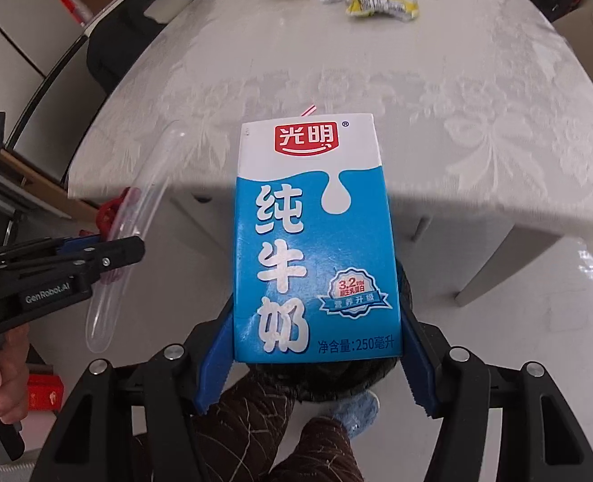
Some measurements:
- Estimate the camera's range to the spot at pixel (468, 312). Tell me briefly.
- 762 millimetres or so.
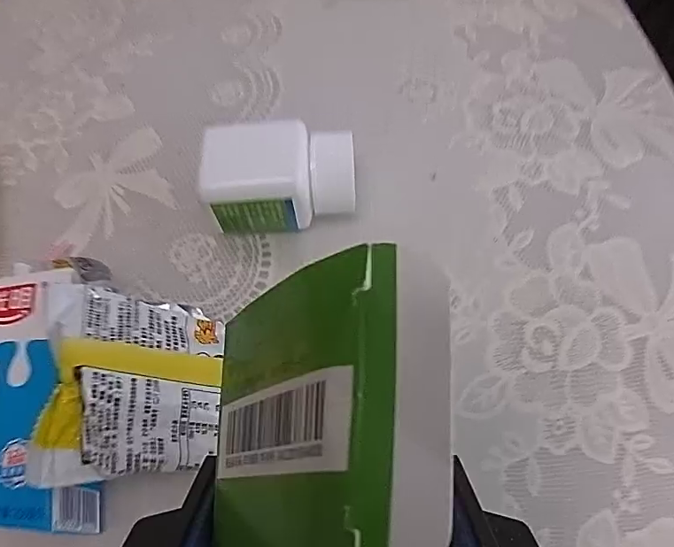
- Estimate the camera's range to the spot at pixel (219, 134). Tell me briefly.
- 233 millimetres or so.
